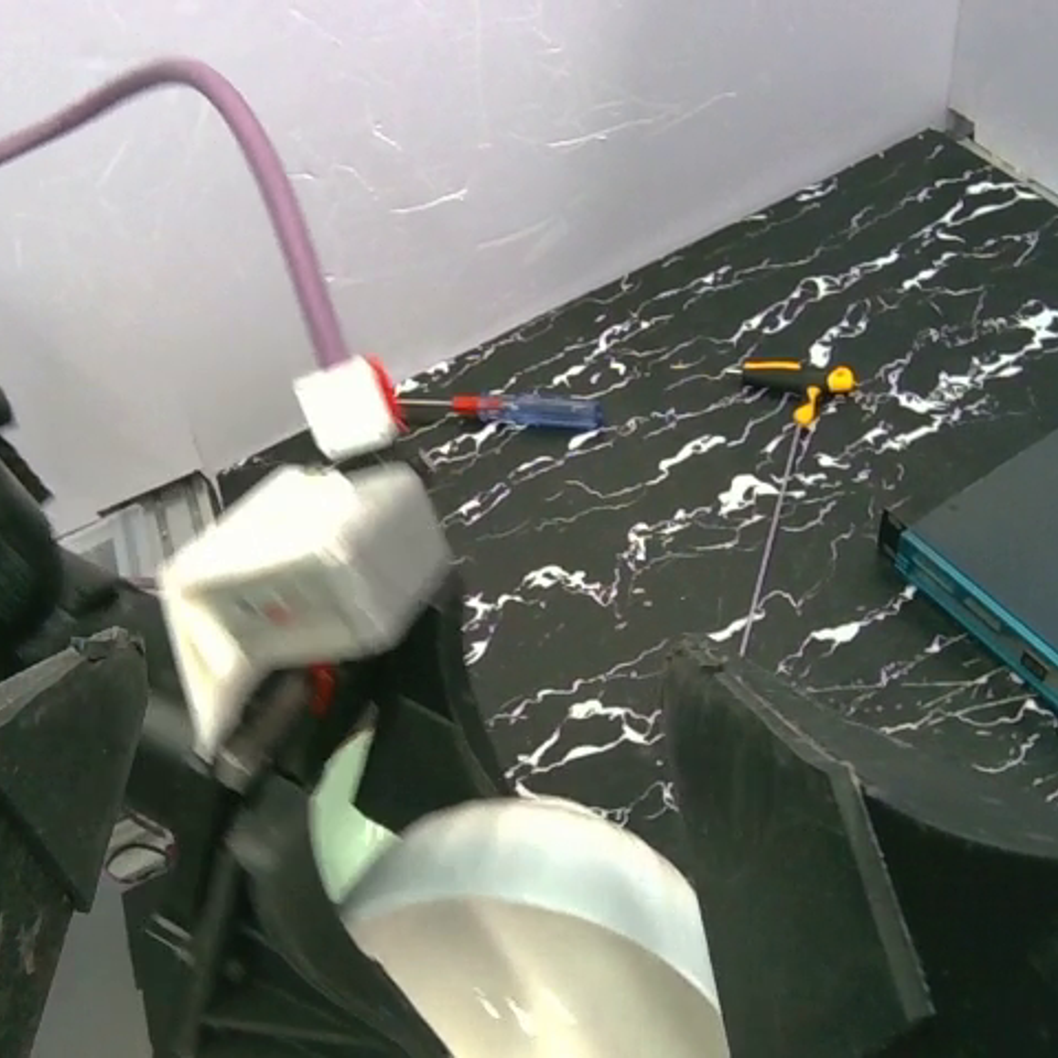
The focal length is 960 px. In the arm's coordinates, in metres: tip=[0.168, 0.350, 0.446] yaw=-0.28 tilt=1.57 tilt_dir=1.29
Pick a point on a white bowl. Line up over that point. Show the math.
White bowl: pixel (547, 937)
Where the gripper would land: (531, 879)
Offset right in the image ≈ 0.001 m
Offset up in the image ≈ -0.009 m
Image right, in the arm's axes = (cos(yaw), sin(yaw)) = (cos(-0.28), sin(-0.28)) = (0.961, -0.276)
Image up, in the arm's axes = (-sin(yaw), cos(yaw)) = (0.276, 0.961)
Move = offset right × image right + offset up × image up = 0.001 × (0.961, -0.276) + (-0.009) × (0.276, 0.961) = (-0.002, -0.009) m
New position = tip + move = (0.168, 0.350) + (-0.002, -0.009) = (0.166, 0.341) m
Length of the move = √((-0.002)² + (-0.009)²) = 0.009 m
Lined up to begin with (within 0.02 m)? 0.009 < 0.02, so yes
